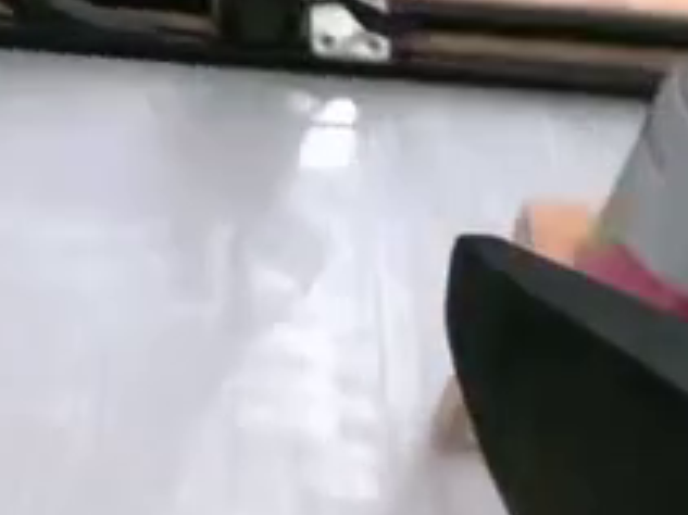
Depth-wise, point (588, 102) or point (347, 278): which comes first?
point (347, 278)
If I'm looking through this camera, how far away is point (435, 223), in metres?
0.667
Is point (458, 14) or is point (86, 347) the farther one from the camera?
point (458, 14)
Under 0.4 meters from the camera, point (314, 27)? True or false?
false
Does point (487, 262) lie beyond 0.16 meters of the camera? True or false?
false
